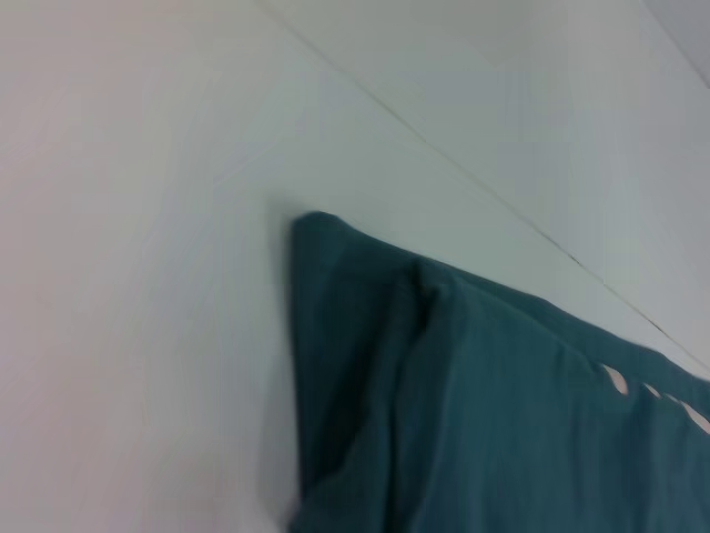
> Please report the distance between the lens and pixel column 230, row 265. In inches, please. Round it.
Roughly 9 inches
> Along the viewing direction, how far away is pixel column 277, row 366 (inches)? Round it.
Roughly 9 inches
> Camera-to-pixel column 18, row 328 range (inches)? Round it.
Roughly 7 inches
